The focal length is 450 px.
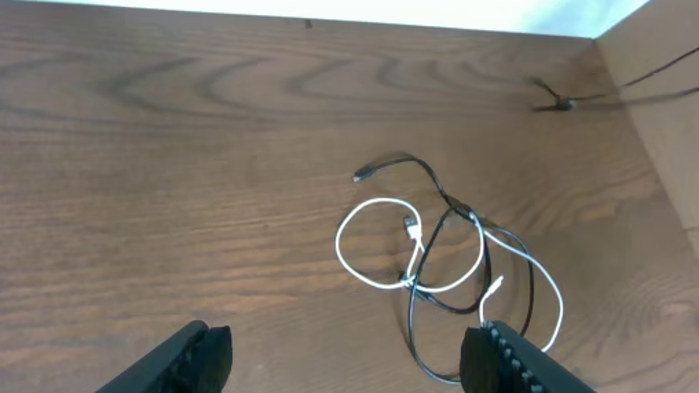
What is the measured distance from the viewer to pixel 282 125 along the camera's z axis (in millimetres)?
520

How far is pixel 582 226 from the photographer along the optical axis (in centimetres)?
69.1

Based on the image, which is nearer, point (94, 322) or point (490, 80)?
point (94, 322)

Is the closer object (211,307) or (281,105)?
(211,307)

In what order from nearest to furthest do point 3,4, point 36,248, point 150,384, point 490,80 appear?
1. point 150,384
2. point 36,248
3. point 3,4
4. point 490,80

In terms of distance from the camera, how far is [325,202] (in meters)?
0.511

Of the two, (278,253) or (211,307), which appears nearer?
(211,307)

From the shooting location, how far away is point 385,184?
55.6 cm

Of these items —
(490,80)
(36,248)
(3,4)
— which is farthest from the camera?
(490,80)

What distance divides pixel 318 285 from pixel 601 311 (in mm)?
440

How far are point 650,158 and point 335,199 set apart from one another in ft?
2.224

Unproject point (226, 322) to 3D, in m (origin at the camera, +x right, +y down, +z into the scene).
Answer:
(-0.116, 0.119, 0.423)

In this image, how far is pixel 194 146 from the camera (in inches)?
18.34

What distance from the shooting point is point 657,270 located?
0.736 meters

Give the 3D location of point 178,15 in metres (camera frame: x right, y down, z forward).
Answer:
(-0.197, -0.208, 0.508)

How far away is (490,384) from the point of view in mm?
88

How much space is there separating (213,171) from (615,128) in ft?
2.426

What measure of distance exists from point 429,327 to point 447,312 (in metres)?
0.033

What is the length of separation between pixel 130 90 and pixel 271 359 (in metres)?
0.307

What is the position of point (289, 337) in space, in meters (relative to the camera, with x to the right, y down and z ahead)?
(-0.059, 0.139, 0.443)

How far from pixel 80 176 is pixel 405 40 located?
0.466 metres

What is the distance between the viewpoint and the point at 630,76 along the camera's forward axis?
2.820 ft

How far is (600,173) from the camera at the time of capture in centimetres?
75.7
